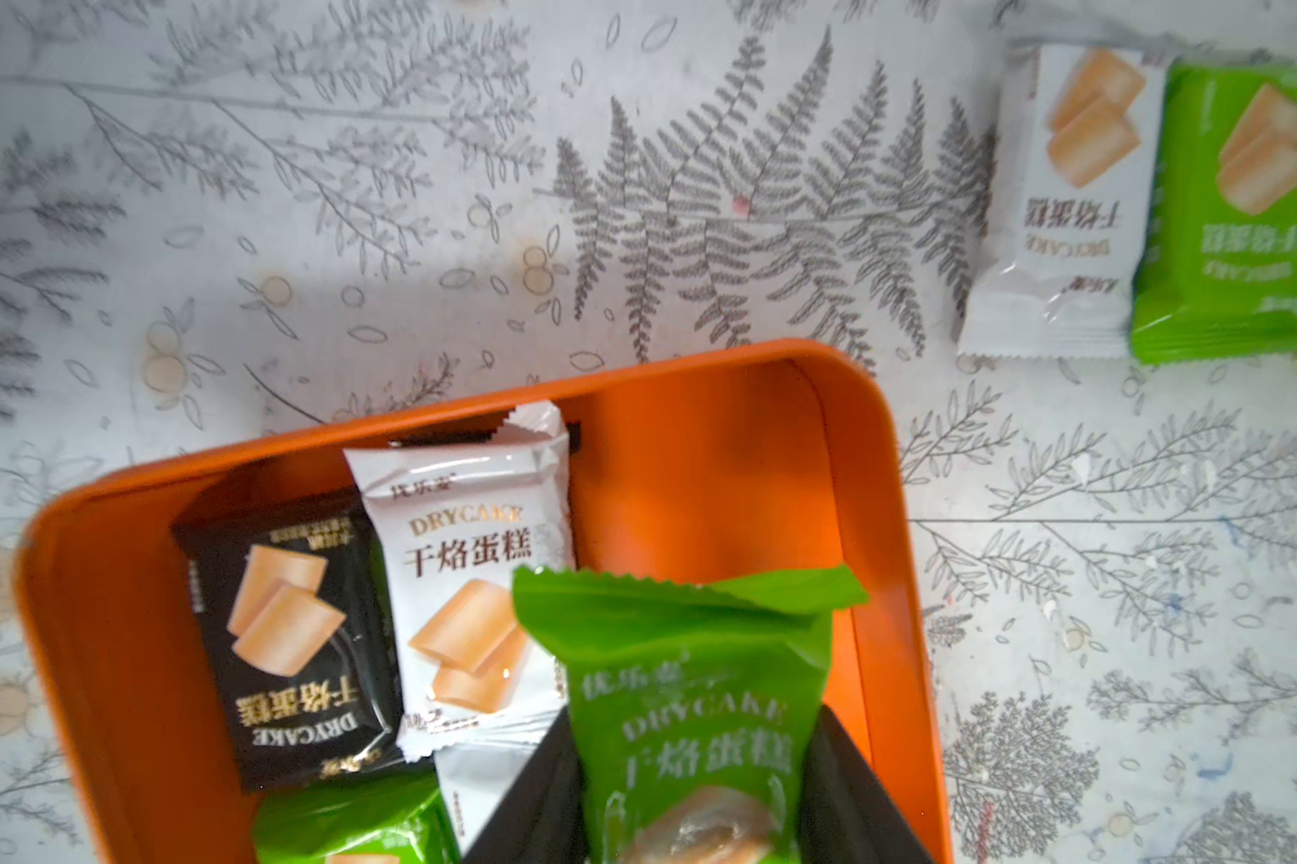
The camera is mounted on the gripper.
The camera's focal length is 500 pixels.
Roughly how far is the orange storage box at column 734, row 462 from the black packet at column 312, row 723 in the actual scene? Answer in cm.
About 13.3 cm.
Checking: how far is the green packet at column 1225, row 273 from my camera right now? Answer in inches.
I'd estimate 5.8 in.
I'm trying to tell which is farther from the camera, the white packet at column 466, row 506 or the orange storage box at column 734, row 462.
I think the orange storage box.
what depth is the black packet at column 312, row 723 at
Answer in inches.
It's roughly 5.2 in from the lens.
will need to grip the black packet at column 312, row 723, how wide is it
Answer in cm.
4.4 cm
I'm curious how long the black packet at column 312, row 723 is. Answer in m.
Roughly 0.069 m at its longest.
